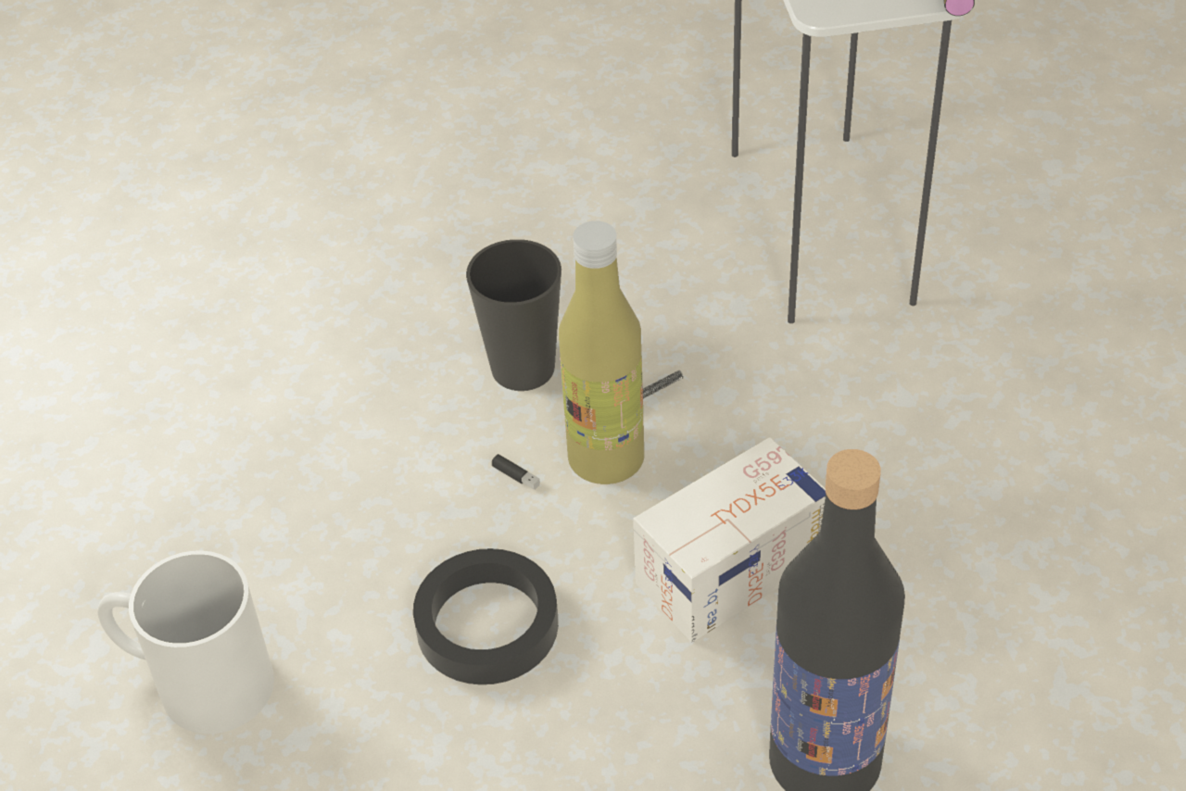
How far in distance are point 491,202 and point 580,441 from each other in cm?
33.8

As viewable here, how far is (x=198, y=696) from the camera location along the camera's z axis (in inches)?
49.43

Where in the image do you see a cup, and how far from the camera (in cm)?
(517, 325), 143.1 cm

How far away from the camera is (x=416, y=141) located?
1718 mm

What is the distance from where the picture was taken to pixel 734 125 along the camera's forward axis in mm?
1658

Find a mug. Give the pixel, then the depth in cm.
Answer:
(189, 611), 130.7 cm

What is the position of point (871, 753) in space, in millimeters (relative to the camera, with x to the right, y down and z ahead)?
(180, 231, 1199)

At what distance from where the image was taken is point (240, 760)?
50.13 inches

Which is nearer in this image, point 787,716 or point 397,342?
point 787,716

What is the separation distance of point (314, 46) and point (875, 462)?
0.97m

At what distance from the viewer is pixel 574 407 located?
137.6 cm

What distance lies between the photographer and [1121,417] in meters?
1.45

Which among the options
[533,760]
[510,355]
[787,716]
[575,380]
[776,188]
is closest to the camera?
[787,716]

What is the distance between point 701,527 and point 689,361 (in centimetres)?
24.6

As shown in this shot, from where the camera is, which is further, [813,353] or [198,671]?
[813,353]

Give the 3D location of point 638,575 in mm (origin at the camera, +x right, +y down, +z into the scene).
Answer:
(33, 131, 1350)

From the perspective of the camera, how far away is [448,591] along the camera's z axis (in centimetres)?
135.4

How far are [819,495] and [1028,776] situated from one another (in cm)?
23.7

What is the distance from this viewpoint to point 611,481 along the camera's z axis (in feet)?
4.68
